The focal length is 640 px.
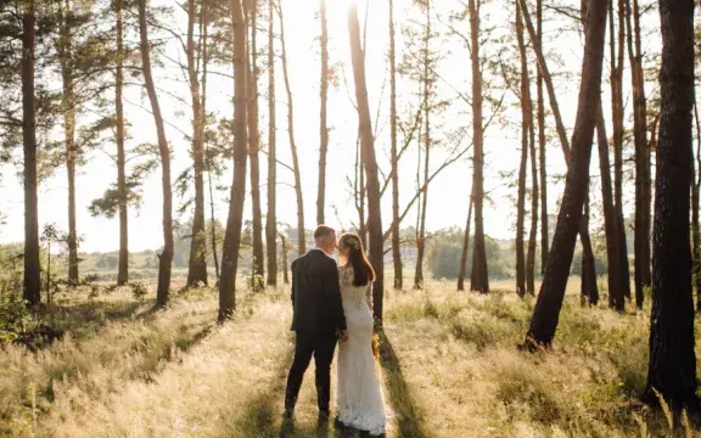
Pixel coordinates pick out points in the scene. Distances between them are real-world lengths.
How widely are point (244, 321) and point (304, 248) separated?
12.5 m

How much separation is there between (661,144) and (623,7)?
38.1ft

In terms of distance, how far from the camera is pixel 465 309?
47.2 feet

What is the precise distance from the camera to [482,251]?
22950 mm

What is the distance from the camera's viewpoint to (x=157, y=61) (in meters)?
19.6

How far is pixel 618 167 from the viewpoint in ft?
58.7

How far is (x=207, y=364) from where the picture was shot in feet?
27.7

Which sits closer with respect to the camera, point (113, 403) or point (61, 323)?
point (113, 403)

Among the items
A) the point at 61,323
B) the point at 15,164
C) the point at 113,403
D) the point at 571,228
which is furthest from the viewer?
the point at 15,164

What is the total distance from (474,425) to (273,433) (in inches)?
76.5

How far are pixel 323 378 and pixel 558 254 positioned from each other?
14.3 feet

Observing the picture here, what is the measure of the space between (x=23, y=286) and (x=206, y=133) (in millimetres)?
7981

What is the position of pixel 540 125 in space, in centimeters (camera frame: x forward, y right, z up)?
(2202, 632, 317)

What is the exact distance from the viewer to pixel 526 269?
24.9 m

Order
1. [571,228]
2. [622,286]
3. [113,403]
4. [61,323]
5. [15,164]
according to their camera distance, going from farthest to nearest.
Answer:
1. [15,164]
2. [622,286]
3. [61,323]
4. [571,228]
5. [113,403]

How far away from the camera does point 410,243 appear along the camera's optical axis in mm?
21573

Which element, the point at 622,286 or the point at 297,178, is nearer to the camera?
the point at 622,286

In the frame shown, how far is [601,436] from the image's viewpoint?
19.9ft

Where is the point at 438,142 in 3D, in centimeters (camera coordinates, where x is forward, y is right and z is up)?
(2628, 351, 312)

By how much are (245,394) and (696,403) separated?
15.1 ft

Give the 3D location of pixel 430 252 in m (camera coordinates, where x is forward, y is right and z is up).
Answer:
(39.82, 4.69, -1.93)

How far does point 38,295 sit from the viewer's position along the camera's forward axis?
15.3 metres

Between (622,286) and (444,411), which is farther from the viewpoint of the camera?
(622,286)
